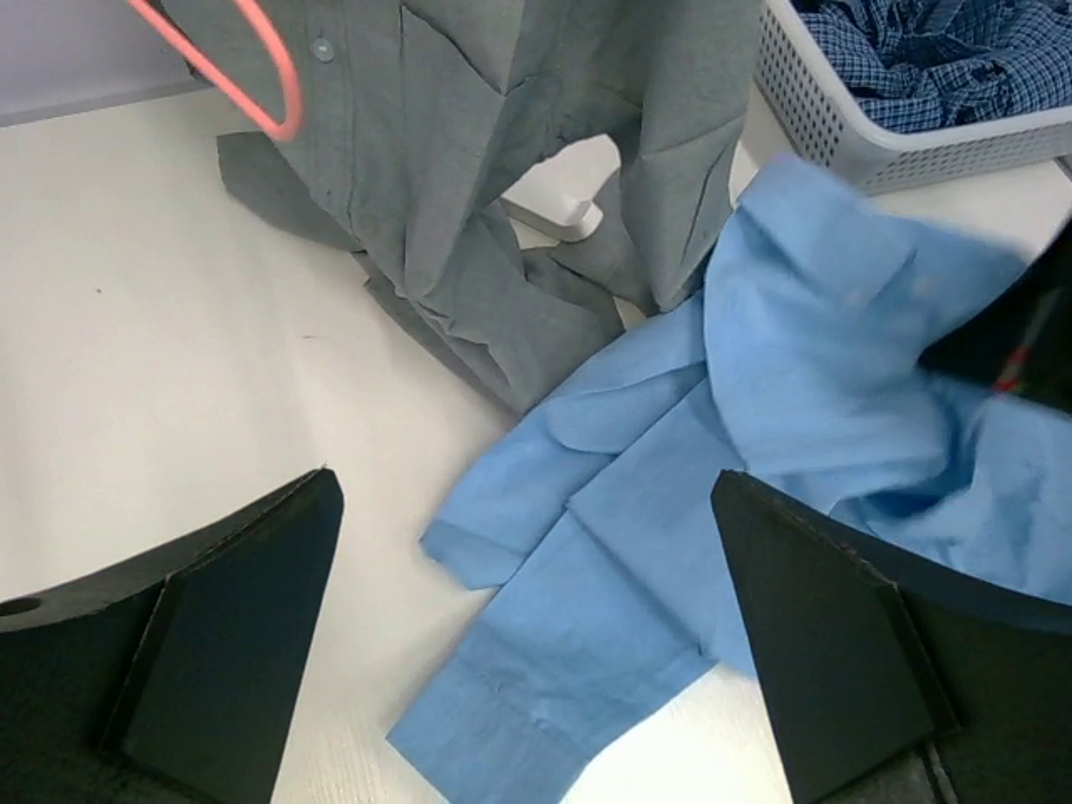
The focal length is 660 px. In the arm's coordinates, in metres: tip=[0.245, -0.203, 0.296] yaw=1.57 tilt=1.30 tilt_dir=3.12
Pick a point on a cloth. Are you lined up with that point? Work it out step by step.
Cloth: pixel (783, 377)
Spot straight below the gripper: (496, 629)
Gap right in the picture ≈ 0.150 m
Gap up in the picture ≈ 0.123 m
Picture right, in the arm's axes = (cos(yaw), sin(yaw)) = (cos(1.57), sin(1.57)) = (0.001, 1.000)
Picture up, in the arm's axes = (-sin(yaw), cos(yaw)) = (-1.000, 0.001)
Move = gap right · picture right + gap up · picture up = 0.150 · (0.001, 1.000) + 0.123 · (-1.000, 0.001) = (-0.123, 0.150) m
New position = tip + move = (0.245, -0.203) + (-0.123, 0.150) = (0.122, -0.053) m
Distance to move = √((-0.123)² + 0.150²) = 0.194 m
Lined up (within 0.02 m)? 0.194 ≥ 0.02, so no
